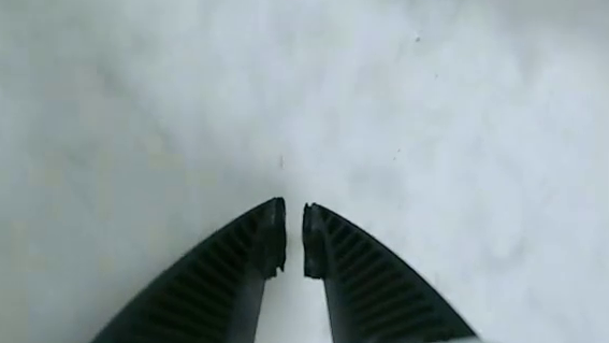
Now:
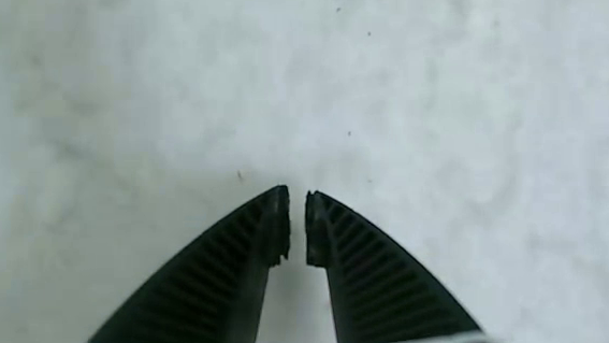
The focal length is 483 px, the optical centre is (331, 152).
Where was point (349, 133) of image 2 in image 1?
[395, 157]
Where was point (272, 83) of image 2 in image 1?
[337, 90]
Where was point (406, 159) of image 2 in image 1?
[440, 195]
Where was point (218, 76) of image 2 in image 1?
[289, 69]
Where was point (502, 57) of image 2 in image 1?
[548, 129]
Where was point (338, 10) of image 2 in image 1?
[416, 42]
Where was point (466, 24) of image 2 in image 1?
[526, 90]
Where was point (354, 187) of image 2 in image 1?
[387, 207]
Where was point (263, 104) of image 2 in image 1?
[324, 107]
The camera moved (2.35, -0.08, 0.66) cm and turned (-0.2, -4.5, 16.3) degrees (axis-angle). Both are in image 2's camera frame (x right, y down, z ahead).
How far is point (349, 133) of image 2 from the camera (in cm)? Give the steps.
Same point in image 1: (395, 157)
Lens distortion: small
Without the rotation = (395, 157) rotated by (0.2, 4.5, -16.3) degrees = (432, 132)
Disparity in x = 432 - 349 = 83 px
Pixels from centre = 432 - 331 = 101 px
Depth = (focal length * move right - pixels from centre * move ahead) / disparity = (483 * 2.35 - 101 * 0.66) / 83 = (1135.05 - 66.66) / 83 = 1068.39 / 83 = 12.9 cm
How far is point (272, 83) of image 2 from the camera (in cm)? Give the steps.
Same point in image 1: (337, 90)
Lens distortion: small
Without the rotation = (337, 90) rotated by (0.2, 4.5, -16.3) degrees = (357, 84)
Disparity in x = 357 - 272 = 85 px
Pixels from centre = 357 - 331 = 26 px
Depth = (focal length * move right - pixels from centre * move ahead) / disparity = (483 * 2.35 - 26 * 0.66) / 85 = (1135.05 - 17.16) / 85 = 1117.89 / 85 = 13.2 cm
